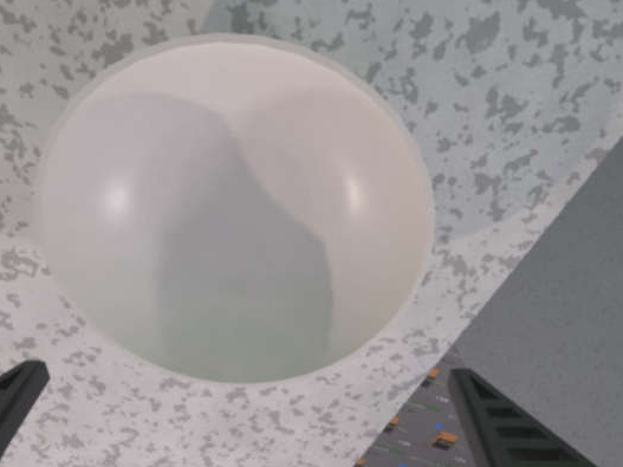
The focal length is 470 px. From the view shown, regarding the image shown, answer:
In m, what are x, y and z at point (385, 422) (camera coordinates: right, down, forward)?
(0.052, 0.133, 0.327)

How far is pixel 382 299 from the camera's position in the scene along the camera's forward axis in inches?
9.02

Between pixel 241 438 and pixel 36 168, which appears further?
pixel 241 438

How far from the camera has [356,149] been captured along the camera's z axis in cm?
21.4

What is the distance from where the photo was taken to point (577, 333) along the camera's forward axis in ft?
2.115

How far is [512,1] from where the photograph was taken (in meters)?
0.205

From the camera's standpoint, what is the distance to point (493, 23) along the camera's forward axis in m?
0.209

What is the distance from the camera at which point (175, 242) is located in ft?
0.802

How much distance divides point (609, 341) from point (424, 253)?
1.727ft

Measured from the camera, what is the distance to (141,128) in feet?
0.672

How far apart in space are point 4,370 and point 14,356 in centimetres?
1.5

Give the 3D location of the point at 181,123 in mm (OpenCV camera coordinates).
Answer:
(-59, -50, 213)

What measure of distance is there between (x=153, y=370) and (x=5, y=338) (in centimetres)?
8.9

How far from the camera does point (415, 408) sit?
1353 mm

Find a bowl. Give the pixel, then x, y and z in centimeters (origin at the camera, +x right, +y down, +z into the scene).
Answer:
(234, 211), at (-3.9, -1.1, 23.9)

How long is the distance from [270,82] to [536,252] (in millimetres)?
702
